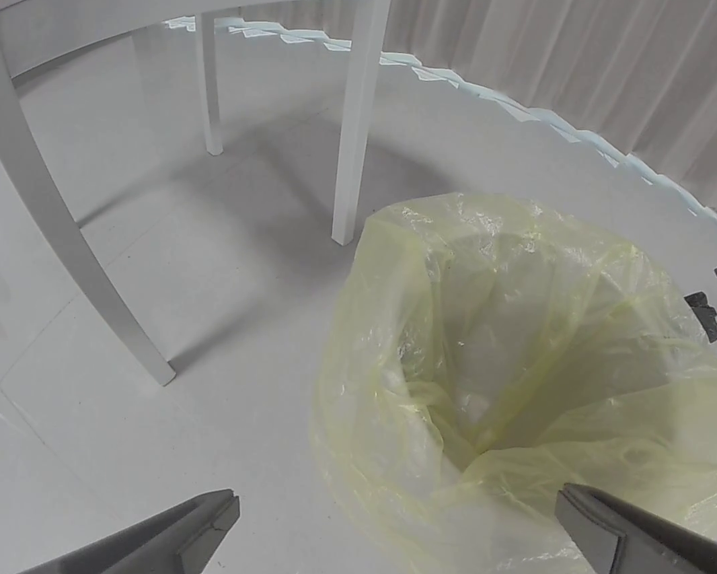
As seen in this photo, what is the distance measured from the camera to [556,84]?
1019 mm

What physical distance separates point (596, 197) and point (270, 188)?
2.725ft

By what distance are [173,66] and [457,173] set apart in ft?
3.473

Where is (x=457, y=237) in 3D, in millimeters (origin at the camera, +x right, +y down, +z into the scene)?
(69, -35, 240)

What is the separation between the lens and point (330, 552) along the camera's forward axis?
0.967ft

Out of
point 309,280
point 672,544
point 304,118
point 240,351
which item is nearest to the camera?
point 672,544

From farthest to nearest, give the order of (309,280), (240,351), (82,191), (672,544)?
(82,191) > (309,280) > (240,351) > (672,544)

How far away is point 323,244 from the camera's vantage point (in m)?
0.562

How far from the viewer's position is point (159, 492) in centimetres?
31.1

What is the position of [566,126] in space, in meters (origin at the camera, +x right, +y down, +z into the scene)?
(0.738, -0.602, 1.082)

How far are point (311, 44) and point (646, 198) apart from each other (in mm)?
1389

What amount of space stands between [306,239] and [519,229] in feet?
1.230

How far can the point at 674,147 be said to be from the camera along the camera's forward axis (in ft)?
2.931

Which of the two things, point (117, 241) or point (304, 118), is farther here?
point (304, 118)

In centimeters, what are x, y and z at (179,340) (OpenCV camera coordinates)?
(-23.6, 6.6, 42.9)

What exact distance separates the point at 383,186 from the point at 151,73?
0.975m

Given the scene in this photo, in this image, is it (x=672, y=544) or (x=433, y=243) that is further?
(x=433, y=243)

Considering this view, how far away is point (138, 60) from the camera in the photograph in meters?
1.096

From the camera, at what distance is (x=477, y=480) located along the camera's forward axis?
0.136m

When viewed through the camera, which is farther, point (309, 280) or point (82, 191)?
point (82, 191)

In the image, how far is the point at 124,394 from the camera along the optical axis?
1.224 ft

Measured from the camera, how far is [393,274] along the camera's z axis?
0.208m

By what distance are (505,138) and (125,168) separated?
0.974m
